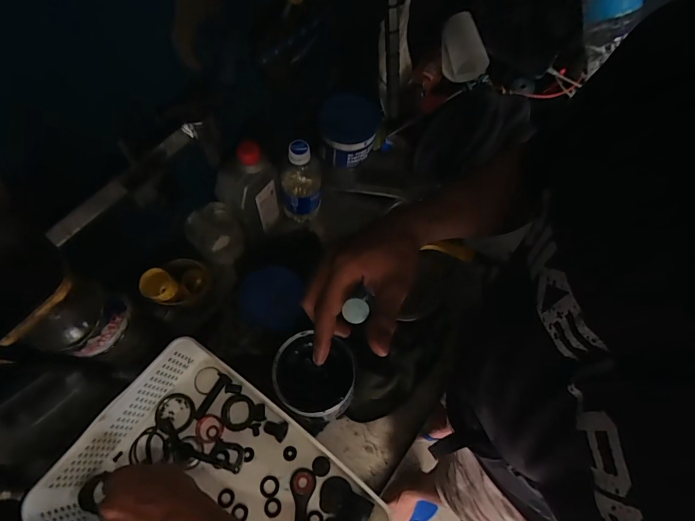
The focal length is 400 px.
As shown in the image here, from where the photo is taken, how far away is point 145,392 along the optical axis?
0.498m

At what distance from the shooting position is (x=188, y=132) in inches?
17.19

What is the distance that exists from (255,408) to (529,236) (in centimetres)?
40.1

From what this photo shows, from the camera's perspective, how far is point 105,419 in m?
0.455

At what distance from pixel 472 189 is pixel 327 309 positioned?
221 mm

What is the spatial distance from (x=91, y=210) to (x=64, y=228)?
28 millimetres

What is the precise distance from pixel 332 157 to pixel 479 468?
555mm

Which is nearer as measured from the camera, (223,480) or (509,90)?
(223,480)

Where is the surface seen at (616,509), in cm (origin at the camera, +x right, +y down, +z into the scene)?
(16.1, 14.9, 23.8)

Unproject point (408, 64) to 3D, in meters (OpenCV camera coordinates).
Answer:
(0.111, -0.355, 0.717)

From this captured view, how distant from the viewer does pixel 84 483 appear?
1.584ft

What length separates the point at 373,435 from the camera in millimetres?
545

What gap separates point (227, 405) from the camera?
52.9cm

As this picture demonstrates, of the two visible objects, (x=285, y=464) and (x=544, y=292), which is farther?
(x=285, y=464)

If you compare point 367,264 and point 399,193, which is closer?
point 367,264

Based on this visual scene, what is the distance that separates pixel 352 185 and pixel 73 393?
0.489 meters

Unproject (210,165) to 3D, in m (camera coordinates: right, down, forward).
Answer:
(-0.178, -0.123, 0.514)

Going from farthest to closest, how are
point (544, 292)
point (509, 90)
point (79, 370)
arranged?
point (509, 90) > point (79, 370) > point (544, 292)

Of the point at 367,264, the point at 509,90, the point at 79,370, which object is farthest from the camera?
the point at 509,90

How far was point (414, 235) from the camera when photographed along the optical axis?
37.3 centimetres

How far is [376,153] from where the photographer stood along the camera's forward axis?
0.739 m

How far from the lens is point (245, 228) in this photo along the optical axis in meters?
0.601

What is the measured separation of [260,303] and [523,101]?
564mm
